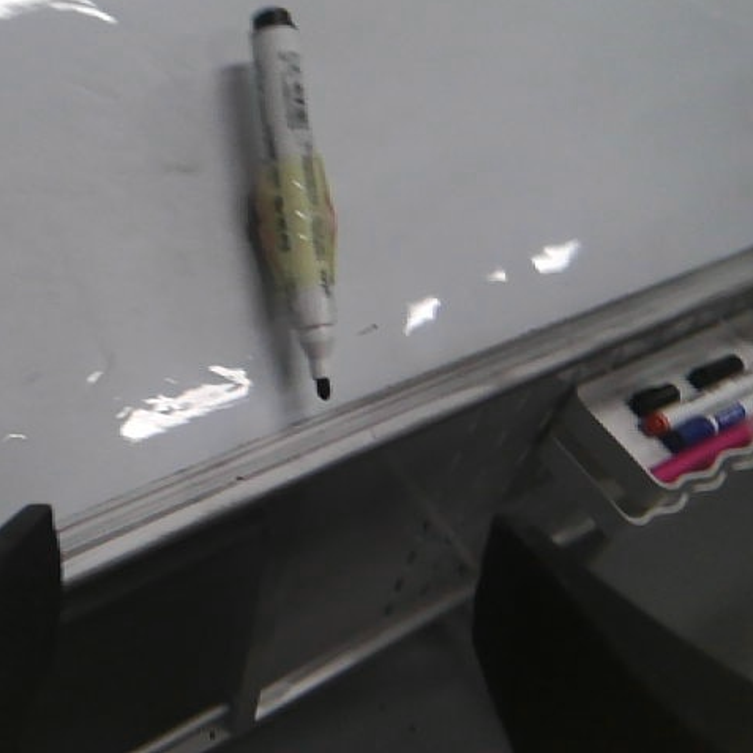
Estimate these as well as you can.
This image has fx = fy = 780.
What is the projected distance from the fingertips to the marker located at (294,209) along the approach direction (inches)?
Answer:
6.2
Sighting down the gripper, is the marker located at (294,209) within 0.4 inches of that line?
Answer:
No
